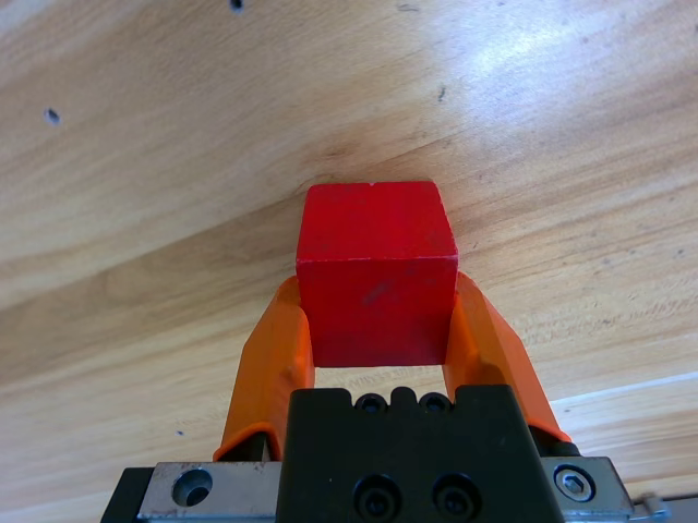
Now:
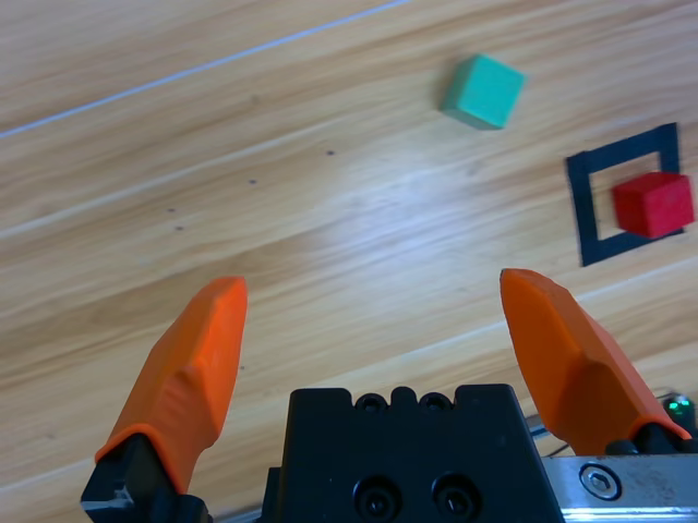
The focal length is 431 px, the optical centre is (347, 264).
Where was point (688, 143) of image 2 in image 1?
out of view
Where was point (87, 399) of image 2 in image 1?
out of view
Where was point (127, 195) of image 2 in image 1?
out of view
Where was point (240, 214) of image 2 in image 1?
[60, 195]
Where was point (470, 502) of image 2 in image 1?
on the gripper
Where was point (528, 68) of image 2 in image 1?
out of view
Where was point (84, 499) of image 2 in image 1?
on the gripper
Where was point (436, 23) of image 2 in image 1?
out of view
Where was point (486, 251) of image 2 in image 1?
[693, 244]
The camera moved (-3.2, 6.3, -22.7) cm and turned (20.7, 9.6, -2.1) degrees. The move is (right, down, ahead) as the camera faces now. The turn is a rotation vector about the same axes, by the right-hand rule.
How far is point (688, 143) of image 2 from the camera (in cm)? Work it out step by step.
Match in image 1: out of view, so can't triangulate
Estimated depth ≈ 36.9 cm
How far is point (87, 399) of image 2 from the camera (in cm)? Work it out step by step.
Match in image 1: out of view, so can't triangulate
Estimated depth ≈ 38.5 cm
